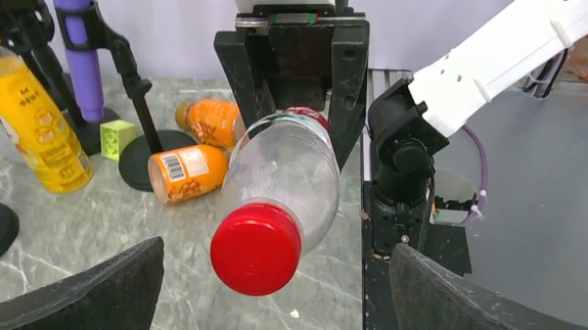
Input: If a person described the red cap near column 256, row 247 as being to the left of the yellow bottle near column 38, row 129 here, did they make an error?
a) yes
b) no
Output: a
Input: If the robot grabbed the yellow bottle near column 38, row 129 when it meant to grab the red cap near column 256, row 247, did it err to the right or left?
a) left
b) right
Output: a
